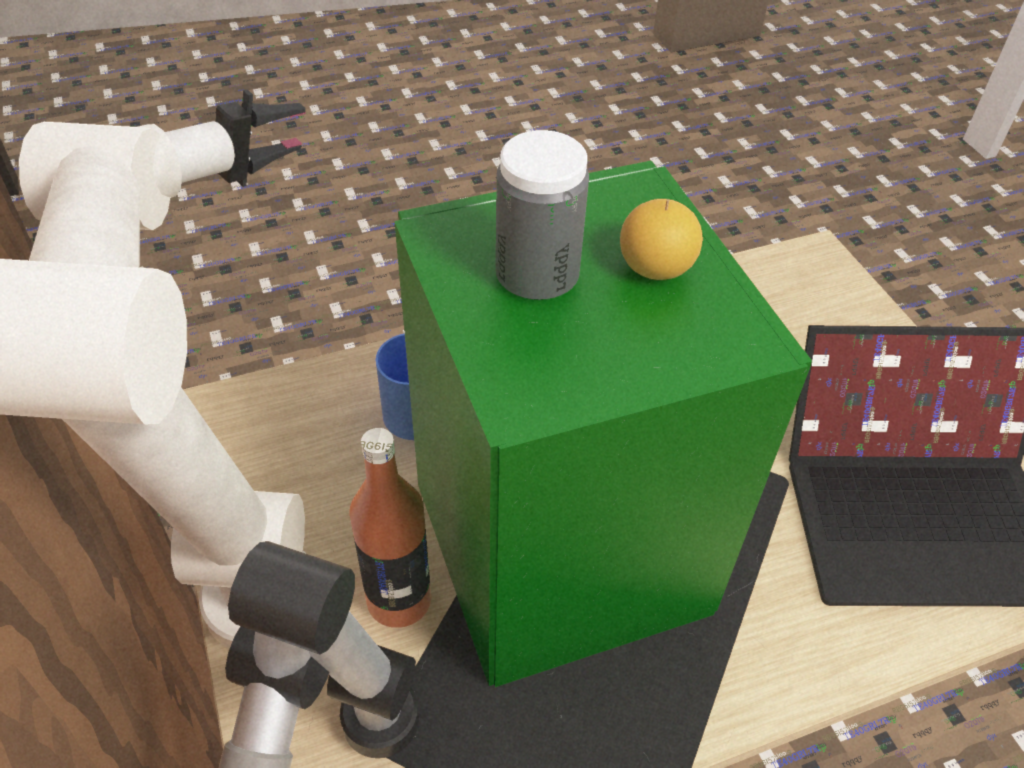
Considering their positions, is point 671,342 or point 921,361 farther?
point 921,361

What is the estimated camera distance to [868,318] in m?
1.445

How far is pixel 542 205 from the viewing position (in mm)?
749

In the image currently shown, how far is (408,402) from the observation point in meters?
1.214

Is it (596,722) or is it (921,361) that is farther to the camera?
(921,361)

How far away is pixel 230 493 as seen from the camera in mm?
844

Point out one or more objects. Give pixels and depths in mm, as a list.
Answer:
- bottle [390,537]: 952 mm
- laptop [913,465]: 1248 mm

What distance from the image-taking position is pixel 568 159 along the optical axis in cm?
75.3

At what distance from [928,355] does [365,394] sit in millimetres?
738

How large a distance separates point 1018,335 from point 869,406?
0.197 metres

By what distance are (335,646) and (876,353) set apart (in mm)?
783

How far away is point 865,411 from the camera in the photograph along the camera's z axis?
1220mm

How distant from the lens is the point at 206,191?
3.122 metres

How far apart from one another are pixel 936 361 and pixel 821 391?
0.145 m

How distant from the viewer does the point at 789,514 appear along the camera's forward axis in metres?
1.207

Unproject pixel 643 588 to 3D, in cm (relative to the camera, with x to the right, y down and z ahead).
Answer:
(13.7, 21.3, 99.3)

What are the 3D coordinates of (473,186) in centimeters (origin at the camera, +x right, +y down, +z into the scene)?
(-12.8, -65.8, 317.0)

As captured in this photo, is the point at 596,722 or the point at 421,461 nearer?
the point at 596,722
